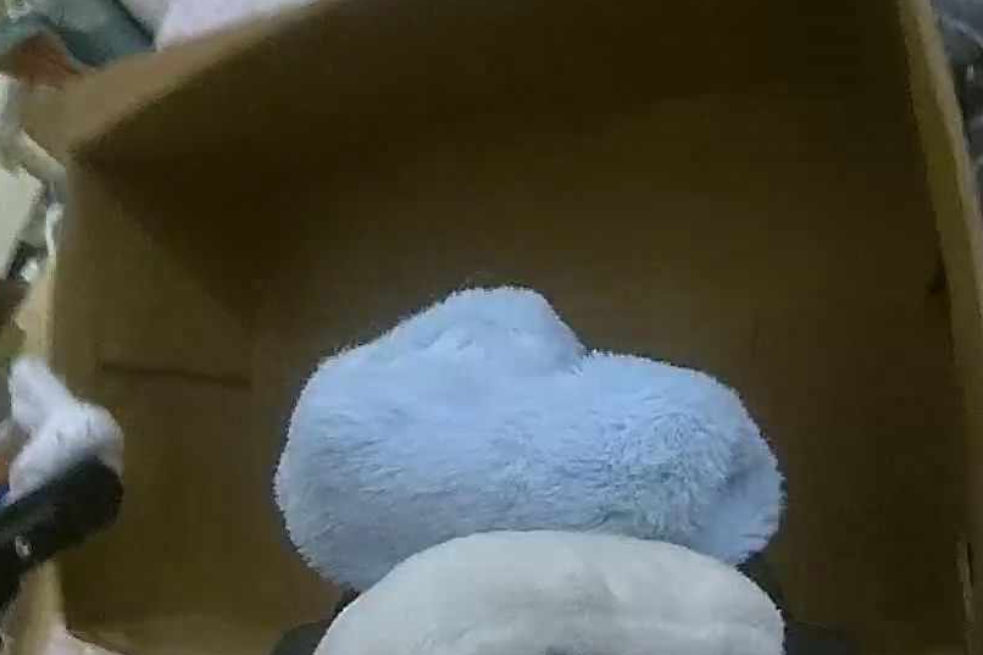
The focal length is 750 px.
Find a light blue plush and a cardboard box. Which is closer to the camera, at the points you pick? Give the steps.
Light blue plush: pixel (475, 416), depth ~ 9.1 cm
Cardboard box: pixel (665, 103), depth ~ 24.0 cm
Depths: 9.1 < 24.0
Closer to the camera: light blue plush
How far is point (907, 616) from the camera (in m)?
0.18
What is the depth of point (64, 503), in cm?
16.4
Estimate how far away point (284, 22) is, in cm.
18.0
